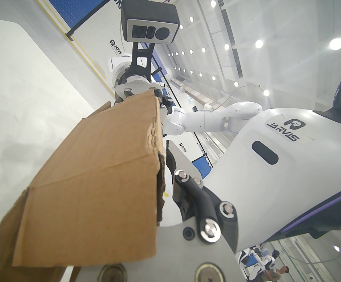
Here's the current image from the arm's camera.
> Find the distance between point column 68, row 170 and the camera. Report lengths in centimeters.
7.1 centimeters
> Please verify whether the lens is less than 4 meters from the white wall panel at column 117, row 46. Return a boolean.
True
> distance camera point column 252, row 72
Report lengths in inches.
172.0 inches
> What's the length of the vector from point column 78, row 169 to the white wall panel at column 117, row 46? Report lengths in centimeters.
302.7 centimeters
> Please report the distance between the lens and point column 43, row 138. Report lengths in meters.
0.314 meters
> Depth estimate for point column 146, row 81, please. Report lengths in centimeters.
20.5 centimeters
